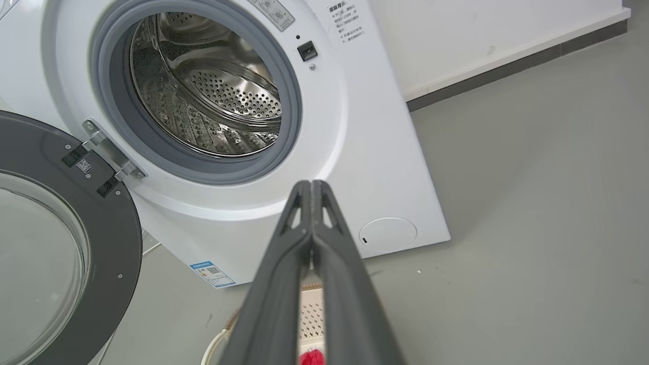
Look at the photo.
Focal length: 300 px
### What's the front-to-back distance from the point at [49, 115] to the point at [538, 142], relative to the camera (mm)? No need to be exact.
278 millimeters

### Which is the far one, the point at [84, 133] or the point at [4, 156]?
the point at [84, 133]

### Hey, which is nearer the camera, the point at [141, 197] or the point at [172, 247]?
the point at [141, 197]

